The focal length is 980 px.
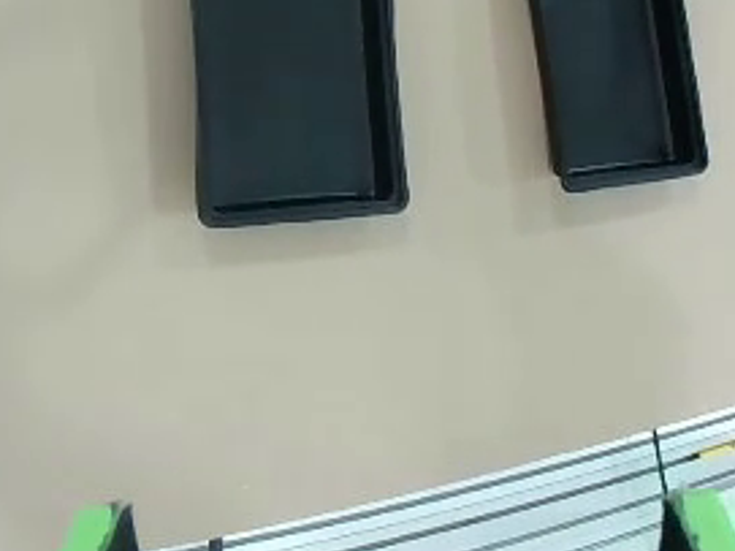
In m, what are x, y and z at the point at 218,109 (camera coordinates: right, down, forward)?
(-0.096, -0.106, 0.619)

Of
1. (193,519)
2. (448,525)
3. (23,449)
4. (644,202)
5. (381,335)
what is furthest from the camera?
(448,525)

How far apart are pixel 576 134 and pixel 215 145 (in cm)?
27.3

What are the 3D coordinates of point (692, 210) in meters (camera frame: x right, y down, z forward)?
(0.263, -0.051, 0.759)

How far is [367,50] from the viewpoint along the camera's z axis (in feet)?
2.119

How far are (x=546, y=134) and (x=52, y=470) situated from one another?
419 mm

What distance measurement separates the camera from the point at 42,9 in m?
0.576

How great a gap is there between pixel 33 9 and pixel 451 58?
0.289 m

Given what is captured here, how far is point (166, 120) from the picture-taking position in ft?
1.996

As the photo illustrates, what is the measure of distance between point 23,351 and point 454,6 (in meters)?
0.377

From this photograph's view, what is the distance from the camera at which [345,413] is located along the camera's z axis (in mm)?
660

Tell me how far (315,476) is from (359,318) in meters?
0.111

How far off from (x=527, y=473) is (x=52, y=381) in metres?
0.454

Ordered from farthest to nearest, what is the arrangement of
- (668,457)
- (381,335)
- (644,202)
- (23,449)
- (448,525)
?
(668,457), (448,525), (644,202), (381,335), (23,449)

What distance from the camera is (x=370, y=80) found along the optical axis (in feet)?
2.132

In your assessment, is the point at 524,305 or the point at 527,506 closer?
the point at 524,305

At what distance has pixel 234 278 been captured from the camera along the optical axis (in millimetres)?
629

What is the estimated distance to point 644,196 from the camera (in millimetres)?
741

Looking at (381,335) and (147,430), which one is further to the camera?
(381,335)

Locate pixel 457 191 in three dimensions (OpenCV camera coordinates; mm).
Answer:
(63, -59, 683)

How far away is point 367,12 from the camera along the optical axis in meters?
0.642

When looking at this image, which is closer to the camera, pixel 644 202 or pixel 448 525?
pixel 644 202

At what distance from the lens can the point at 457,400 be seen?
27.14 inches
